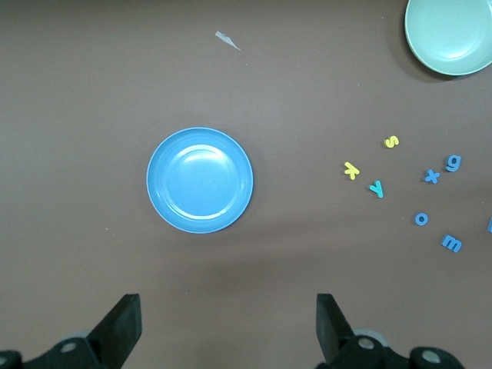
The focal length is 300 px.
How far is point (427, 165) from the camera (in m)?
0.58
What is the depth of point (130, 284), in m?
0.59
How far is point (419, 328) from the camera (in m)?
0.61
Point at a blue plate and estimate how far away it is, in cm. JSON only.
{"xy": [198, 172], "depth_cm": 56.7}
